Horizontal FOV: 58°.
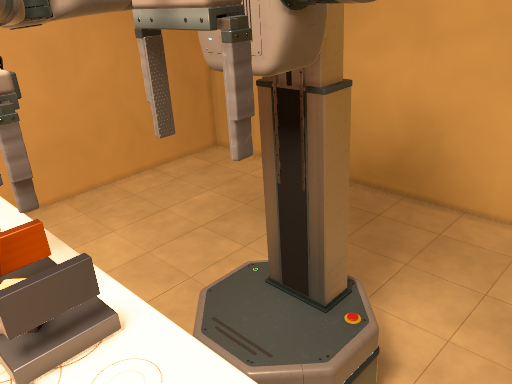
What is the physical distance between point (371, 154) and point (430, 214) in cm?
50.9

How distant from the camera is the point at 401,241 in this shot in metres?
2.226

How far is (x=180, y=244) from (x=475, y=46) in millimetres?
1702

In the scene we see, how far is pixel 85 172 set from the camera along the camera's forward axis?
3003 mm

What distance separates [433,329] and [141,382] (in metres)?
1.416

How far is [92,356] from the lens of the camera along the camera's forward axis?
551 millimetres

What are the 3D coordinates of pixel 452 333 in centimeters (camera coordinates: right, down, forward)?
(70.0, 50.4, 163.9)

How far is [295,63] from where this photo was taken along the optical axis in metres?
1.012

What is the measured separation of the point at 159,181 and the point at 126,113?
1.672ft

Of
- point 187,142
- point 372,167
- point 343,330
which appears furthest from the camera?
point 187,142

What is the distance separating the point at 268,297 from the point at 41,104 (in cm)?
197.9

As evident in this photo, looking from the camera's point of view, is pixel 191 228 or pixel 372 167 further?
pixel 372 167

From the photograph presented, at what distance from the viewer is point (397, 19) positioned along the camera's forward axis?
2355mm

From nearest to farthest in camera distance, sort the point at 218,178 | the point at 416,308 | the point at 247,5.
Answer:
the point at 247,5 < the point at 416,308 < the point at 218,178

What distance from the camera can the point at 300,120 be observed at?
3.954ft

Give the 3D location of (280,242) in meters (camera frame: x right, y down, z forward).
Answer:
(0.077, 0.158, 1.439)

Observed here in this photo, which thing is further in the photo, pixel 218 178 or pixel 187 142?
pixel 187 142

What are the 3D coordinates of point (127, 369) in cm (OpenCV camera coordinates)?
(-14.8, 20.4, 52.8)

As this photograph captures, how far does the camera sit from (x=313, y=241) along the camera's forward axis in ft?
4.370

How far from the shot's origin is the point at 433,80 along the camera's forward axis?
7.643 ft

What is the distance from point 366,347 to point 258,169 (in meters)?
2.029

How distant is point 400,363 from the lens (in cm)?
152.7

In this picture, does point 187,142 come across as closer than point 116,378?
No
